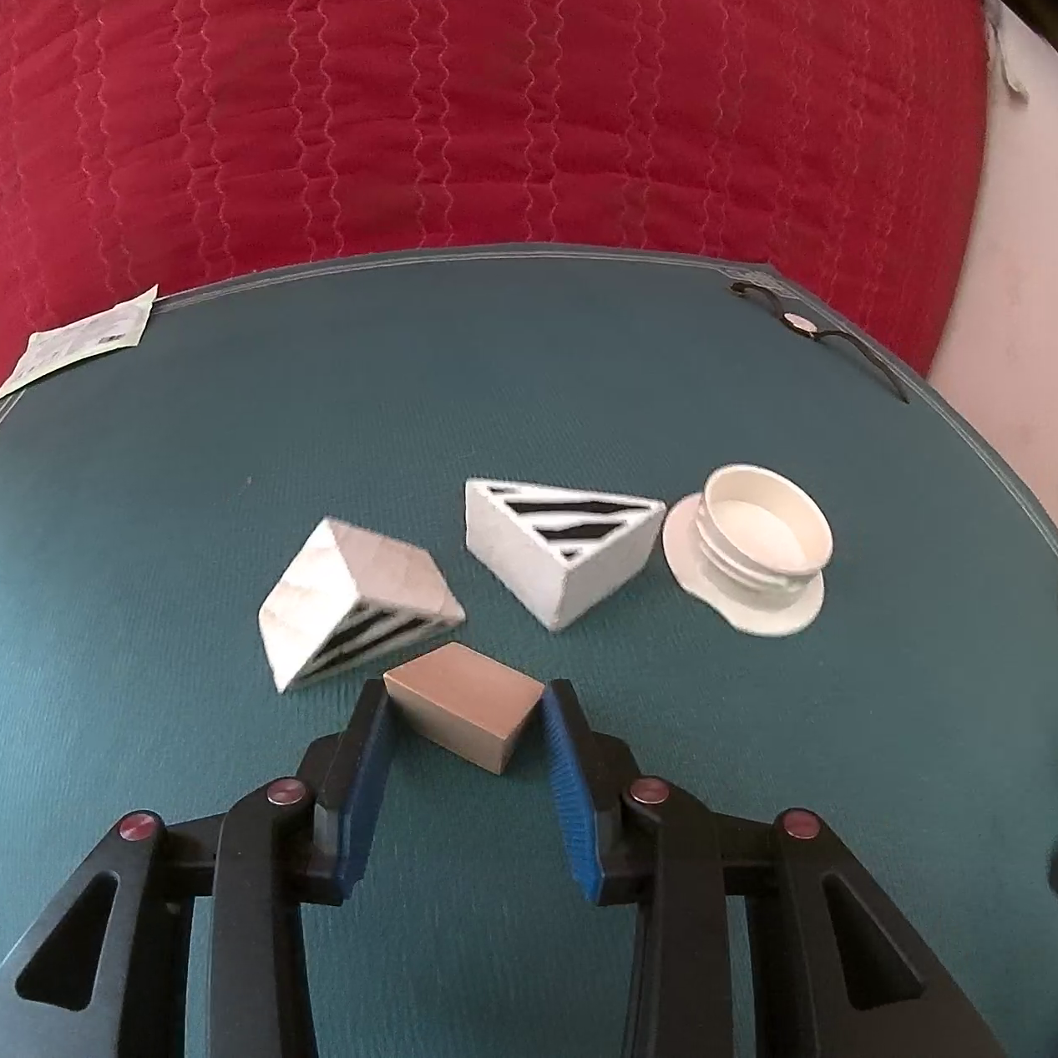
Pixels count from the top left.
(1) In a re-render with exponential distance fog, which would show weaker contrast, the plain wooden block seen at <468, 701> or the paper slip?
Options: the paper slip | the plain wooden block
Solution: the paper slip
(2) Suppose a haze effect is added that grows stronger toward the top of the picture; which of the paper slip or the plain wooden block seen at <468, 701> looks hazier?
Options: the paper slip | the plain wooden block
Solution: the paper slip
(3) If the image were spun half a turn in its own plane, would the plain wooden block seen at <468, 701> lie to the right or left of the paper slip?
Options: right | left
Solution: left
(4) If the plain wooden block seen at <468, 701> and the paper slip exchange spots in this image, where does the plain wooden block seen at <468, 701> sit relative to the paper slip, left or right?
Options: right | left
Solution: left
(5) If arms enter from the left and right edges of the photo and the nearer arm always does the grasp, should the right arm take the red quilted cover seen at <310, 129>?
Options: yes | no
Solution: no
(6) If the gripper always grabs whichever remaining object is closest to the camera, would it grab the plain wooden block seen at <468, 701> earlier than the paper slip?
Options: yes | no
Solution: yes
